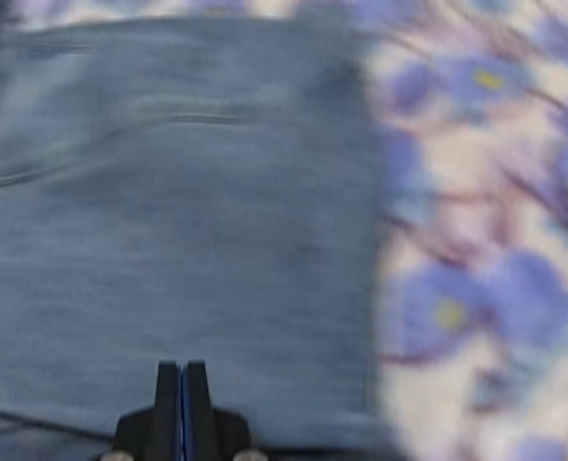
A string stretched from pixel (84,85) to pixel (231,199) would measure 0.129 metres.
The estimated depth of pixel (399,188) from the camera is 0.173 metres.
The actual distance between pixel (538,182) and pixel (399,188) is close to 0.061 metres.
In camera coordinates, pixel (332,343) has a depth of 0.149 metres.
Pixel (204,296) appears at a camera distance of 0.160 metres.
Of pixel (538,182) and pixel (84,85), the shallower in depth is pixel (538,182).
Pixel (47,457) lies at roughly 0.143 metres from the camera.
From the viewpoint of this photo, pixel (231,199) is 0.176 metres away.
